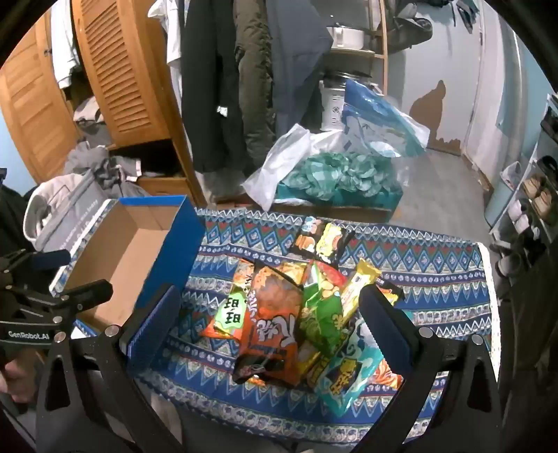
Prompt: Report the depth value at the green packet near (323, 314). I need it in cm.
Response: I'd say 24.5 cm.

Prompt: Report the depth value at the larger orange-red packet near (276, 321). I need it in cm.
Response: I'd say 24.0 cm.

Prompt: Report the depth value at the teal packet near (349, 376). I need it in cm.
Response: I'd say 20.7 cm.

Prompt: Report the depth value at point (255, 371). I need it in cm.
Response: I'd say 19.6 cm.

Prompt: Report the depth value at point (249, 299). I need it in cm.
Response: I'd say 27.3 cm.

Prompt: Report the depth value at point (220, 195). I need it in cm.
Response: I'd say 90.9 cm.

